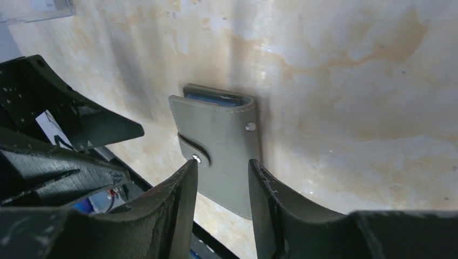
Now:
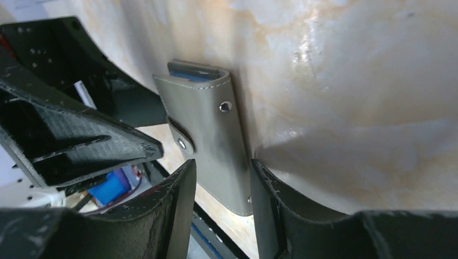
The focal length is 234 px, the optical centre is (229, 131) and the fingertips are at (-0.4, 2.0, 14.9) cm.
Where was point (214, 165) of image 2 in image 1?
[228, 176]
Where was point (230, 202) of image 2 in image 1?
[238, 207]
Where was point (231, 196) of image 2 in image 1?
[240, 202]
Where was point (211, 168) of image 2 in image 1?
[225, 179]
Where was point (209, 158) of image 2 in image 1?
[226, 170]
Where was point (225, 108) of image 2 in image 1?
[250, 128]
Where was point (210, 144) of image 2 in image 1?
[229, 158]
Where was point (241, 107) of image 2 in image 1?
[261, 127]
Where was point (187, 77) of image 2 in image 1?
[207, 101]
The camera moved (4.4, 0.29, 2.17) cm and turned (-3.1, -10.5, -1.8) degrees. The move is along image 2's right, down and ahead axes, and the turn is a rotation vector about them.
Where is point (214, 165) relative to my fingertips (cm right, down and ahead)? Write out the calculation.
Match in image 1: (228, 176)
Lens distortion: small
Without the rotation = (228, 176) rotated by (3.1, 10.5, 1.8) degrees = (270, 164)
Shift in x = 270 - 214 = 56 px
Pixels from centre = 270 - 229 = 41 px
Depth = (focal length * move right - pixels from centre * move ahead) / shift = (234 * 4.4 - 41 * 2.17) / 56 = (1029.6 - 88.97) / 56 = 940.63 / 56 = 16.8 cm
Right of the camera = (x - centre x) * depth / focal length = (214 - 229) * 16.8 / 234 = -1.1 cm
Down from the camera = (y - centre y) * depth / focal length = (165 - 131) * 16.8 / 234 = 2.4 cm
Offset = (right, down, depth) - fingertips = (-1.1, 2.4, 16.8) - (-0.4, 2.0, 14.9) = (-0.7, 0.4, 1.9) cm
Would closing now pinch that exact spot? maybe
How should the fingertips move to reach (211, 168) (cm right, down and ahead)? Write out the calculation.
Match in image 1: (225, 179)
Lens distortion: small
Without the rotation = (225, 179) rotated by (3.1, 10.5, 1.8) degrees = (267, 167)
Shift in x = 267 - 211 = 56 px
Pixels from centre = 267 - 229 = 38 px
Depth = (focal length * move right - pixels from centre * move ahead) / shift = (234 * 4.4 - 38 * 2.17) / 56 = (1029.6 - 82.46) / 56 = 947.14 / 56 = 16.9 cm
Right of the camera = (x - centre x) * depth / focal length = (211 - 229) * 16.9 / 234 = -1.3 cm
Down from the camera = (y - centre y) * depth / focal length = (168 - 131) * 16.9 / 234 = 2.7 cm
Offset = (right, down, depth) - fingertips = (-1.3, 2.7, 16.9) - (-0.4, 2.0, 14.9) = (-0.9, 0.7, 2.0) cm
Would closing now pinch that exact spot? no
